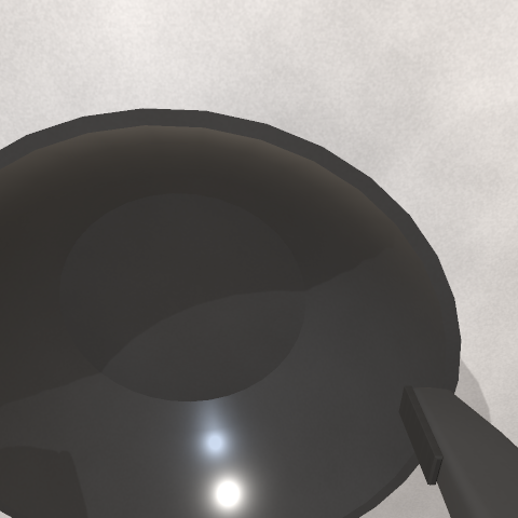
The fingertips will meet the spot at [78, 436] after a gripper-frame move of 2.6 cm to the left, 4.1 cm down and 3.0 cm forward.
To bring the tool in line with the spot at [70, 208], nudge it left.
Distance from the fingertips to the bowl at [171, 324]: 4.2 cm.
